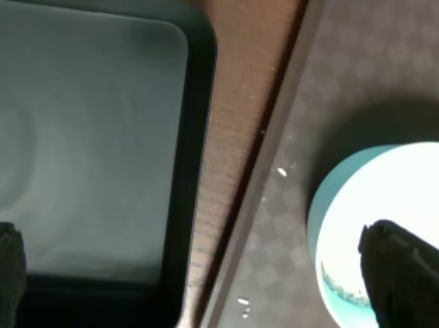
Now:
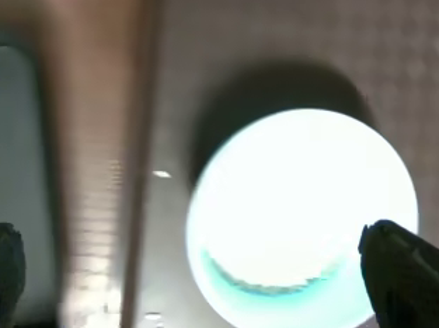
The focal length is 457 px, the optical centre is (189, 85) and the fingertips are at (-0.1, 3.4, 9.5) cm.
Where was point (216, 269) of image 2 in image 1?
[322, 272]
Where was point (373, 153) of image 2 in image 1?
out of view
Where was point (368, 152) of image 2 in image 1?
out of view
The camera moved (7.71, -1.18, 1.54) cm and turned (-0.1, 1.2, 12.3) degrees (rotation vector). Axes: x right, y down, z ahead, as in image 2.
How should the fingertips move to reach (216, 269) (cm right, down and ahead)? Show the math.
Same point in image 1: (322, 272)
Lens distortion: small
Without the rotation = (322, 272) rotated by (0.1, -1.2, -12.3) degrees = (348, 238)
Disparity in x = 348 - 216 = 132 px
Pixels from centre = 348 - 189 = 159 px
Depth = (focal length * move right - pixels from centre * move ahead) / disparity = (457 * 7.71 - 159 * 1.54) / 132 = (3523.47 - 244.86) / 132 = 3278.61 / 132 = 24.8 cm
Right of the camera = (x - centre x) * depth / focal length = (216 - 189) * 24.8 / 457 = 1.5 cm
Down from the camera = (y - centre y) * depth / focal length = (269 - 85) * 24.8 / 457 = 10.0 cm
From the fingertips = (right, down, depth) - fingertips = (1.5, 10.0, 24.8) - (-0.1, 3.4, 9.5) = (1.6, 6.6, 15.3) cm
Would closing now pinch that exact spot? no
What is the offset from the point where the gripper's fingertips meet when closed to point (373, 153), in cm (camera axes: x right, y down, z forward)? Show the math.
Same point in image 1: out of view, so can't triangulate
Estimated depth ~ 24.0 cm
Right of the camera = (x - centre x) * depth / focal length = (373 - 189) * 24.0 / 457 = 9.7 cm
Down from the camera = (y - centre y) * depth / focal length = (153 - 85) * 24.0 / 457 = 3.6 cm
From the fingertips = (right, down, depth) - fingertips = (9.7, 3.6, 24.0) - (-0.1, 3.4, 9.5) = (9.8, 0.2, 14.5) cm
Would closing now pinch that exact spot? no
